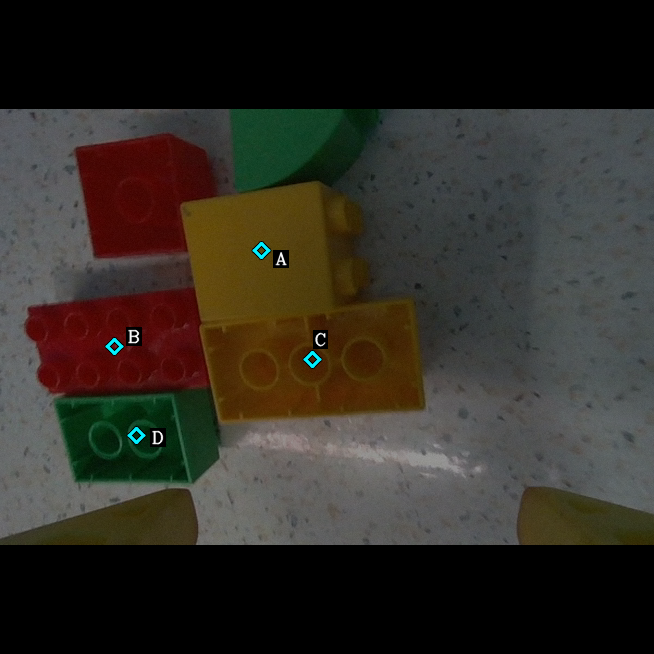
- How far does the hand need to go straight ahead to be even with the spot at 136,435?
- Depth-wise, along the approach, the spot at 136,435 lies in front of the fingers by 1.9 in.
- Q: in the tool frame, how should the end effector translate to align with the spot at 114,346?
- The sideways and vertical offset from the gripper's axis to the spot at 114,346 is 3.1 in to the left and 0.5 in up.
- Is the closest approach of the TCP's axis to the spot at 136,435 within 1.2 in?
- no
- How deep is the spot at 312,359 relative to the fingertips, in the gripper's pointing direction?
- The spot at 312,359 lies ahead of the gripper tips, along the gripper axis, by 1.8 in.
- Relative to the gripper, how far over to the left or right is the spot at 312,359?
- Laterally, the spot at 312,359 lies away from the gripper tips by 0.5 in to the left.
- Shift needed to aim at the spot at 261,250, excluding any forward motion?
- Lining the jaws up with the spot at 261,250 requires a translation of 0.9 in to the left and 1.9 in up.
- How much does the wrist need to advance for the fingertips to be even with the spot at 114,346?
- The axial distance from the jaws to the spot at 114,346 is 2.2 in.
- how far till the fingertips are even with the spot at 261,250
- In the pointing direction, the distance still to close between the jaws and the spot at 261,250 is 1.6 in.
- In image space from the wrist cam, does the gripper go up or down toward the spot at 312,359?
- In the camera picture, the vertical way to aim at the spot at 312,359 is up.
